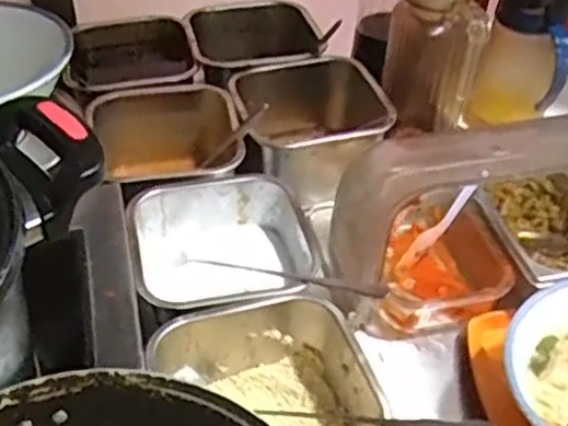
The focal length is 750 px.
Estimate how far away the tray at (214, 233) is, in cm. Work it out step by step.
Endpoints: (136, 254), (312, 229)
True size: about 15.9 cm
Size in pixels = sqrt((312 - 136)^2 + (254 - 229)^2) = 178 px
Depth = focal length * true size / size in pixels = 750 * 15.9 / 178 = 67.0 cm
